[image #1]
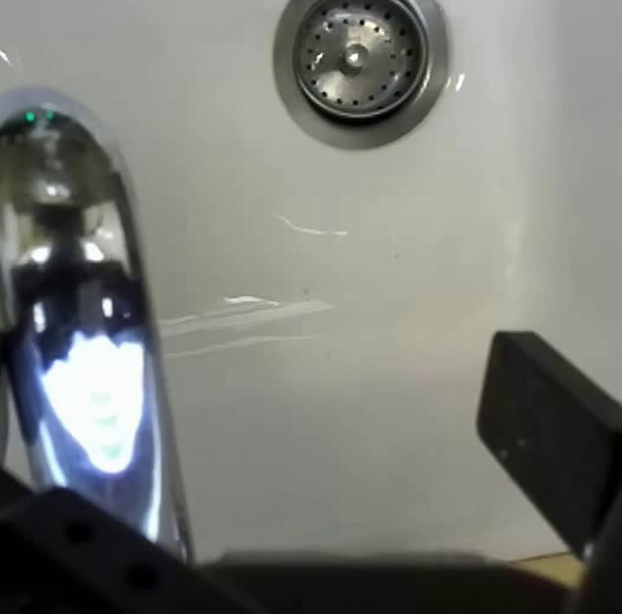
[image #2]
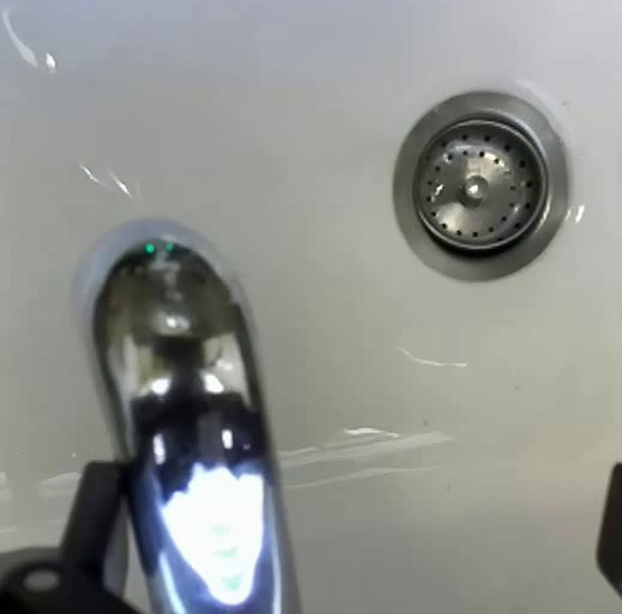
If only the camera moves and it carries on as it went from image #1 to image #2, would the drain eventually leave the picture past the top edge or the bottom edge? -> The bottom edge.
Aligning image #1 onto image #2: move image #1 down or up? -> Down.
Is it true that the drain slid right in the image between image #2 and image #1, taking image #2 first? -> No.
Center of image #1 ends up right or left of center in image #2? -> Right.
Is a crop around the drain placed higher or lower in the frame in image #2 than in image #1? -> Lower.
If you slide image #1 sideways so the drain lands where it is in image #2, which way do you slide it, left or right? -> Right.
